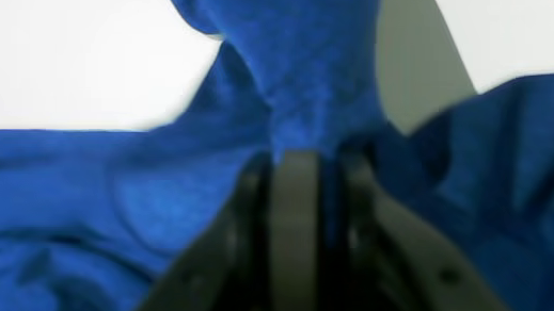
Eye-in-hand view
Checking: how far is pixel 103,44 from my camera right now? 31.3 cm.
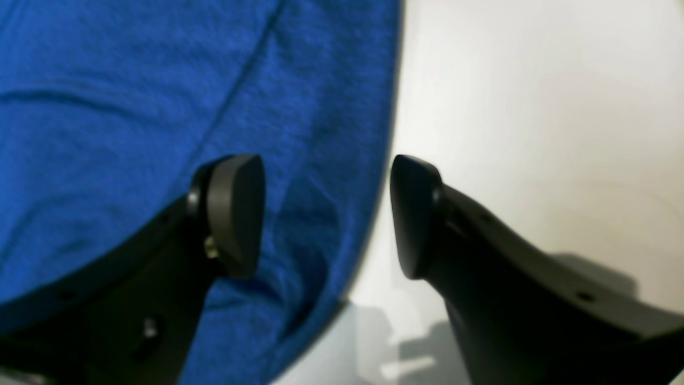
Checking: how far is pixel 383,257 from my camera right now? 12.9 cm.
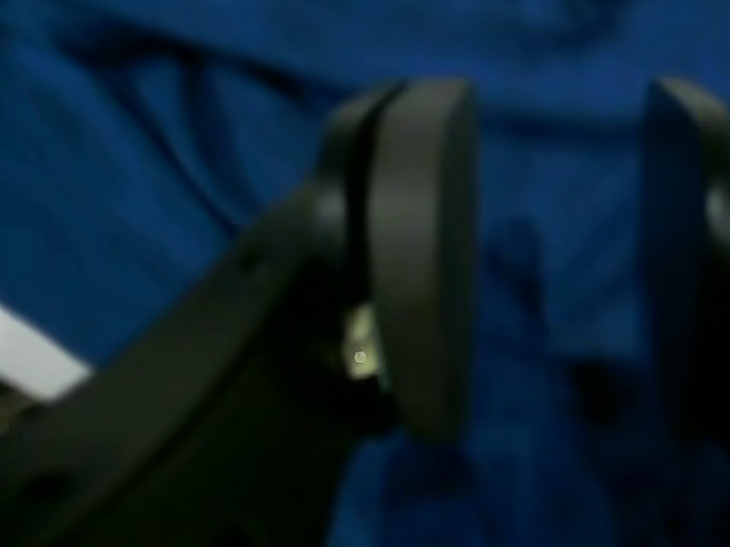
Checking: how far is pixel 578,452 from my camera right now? 19.4 cm.
